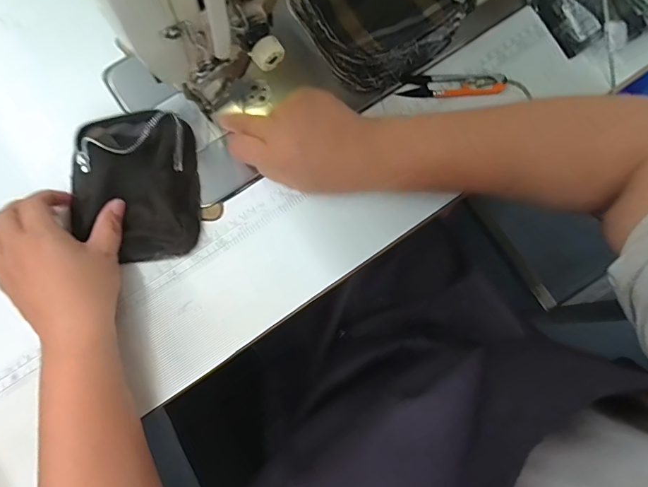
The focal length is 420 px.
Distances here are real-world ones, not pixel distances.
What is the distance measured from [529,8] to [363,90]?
0.186 m

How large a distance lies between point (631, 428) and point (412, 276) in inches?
12.84

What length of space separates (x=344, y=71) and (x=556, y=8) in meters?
0.209

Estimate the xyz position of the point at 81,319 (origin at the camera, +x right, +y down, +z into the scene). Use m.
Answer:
(-0.182, 0.057, 0.299)

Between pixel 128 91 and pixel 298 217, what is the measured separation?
0.720ft

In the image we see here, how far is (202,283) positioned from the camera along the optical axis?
14.07 inches

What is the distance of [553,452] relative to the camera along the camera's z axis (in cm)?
24.5

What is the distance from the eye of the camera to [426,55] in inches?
16.14

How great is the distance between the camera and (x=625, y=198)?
31.7 centimetres

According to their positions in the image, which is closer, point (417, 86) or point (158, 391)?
point (158, 391)

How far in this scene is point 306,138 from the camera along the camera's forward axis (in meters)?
0.330

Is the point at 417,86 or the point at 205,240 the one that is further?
the point at 417,86

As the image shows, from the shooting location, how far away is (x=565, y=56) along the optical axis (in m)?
0.429

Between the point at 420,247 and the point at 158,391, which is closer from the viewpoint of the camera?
the point at 158,391

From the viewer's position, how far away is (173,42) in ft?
0.823

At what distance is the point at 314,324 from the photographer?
0.500 meters

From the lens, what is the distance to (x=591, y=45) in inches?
16.32

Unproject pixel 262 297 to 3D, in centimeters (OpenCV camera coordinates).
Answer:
(-5.4, 4.7, 36.0)

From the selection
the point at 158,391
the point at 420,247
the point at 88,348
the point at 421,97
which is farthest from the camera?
the point at 420,247

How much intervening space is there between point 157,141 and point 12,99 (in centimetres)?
17.4

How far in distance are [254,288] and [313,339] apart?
0.529 ft

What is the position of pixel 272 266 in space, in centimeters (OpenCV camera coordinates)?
(-4.6, 1.9, 36.0)

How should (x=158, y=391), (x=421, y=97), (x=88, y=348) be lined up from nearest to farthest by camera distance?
(x=88, y=348), (x=158, y=391), (x=421, y=97)
